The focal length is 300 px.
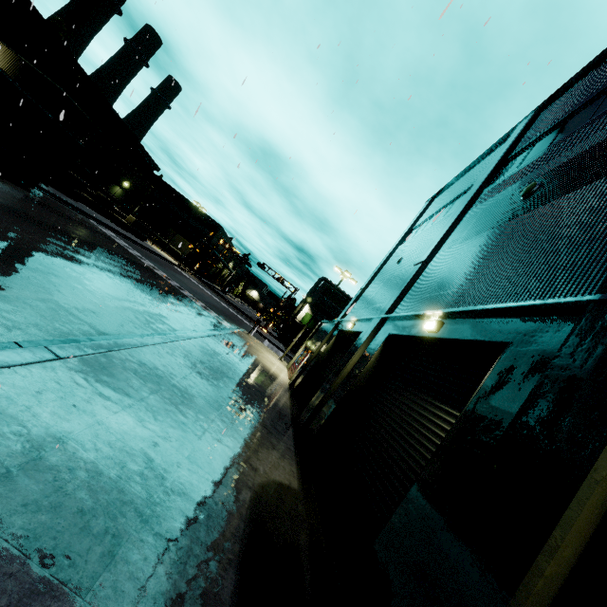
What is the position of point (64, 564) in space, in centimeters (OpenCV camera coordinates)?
(-191, 208, 242)

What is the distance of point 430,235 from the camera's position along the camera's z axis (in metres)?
13.6

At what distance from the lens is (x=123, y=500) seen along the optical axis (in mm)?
3316

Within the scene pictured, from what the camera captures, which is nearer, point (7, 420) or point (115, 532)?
point (115, 532)

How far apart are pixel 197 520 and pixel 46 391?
2.57 m

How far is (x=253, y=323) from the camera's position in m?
51.3

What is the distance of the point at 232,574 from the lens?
11.3 ft

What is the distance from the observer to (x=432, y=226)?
48.0 feet

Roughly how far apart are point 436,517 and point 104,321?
848 centimetres

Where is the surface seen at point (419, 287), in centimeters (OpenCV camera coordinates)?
(375, -51, 980)

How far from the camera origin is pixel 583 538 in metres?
2.25

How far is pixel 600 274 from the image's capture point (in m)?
3.83

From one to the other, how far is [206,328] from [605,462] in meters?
17.2

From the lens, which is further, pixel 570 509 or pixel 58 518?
pixel 58 518

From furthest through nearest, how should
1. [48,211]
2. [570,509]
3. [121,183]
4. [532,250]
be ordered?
[121,183] → [48,211] → [532,250] → [570,509]

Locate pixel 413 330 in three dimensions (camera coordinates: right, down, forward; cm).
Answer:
(284, 70, 788)

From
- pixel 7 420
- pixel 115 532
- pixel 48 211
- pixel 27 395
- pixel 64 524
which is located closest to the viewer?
pixel 64 524

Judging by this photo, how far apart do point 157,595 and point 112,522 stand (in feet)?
2.62

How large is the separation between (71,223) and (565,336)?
22235mm

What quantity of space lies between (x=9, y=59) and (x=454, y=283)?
3593 cm

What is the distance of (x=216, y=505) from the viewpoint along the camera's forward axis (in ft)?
14.1

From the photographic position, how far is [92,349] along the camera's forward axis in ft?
18.7
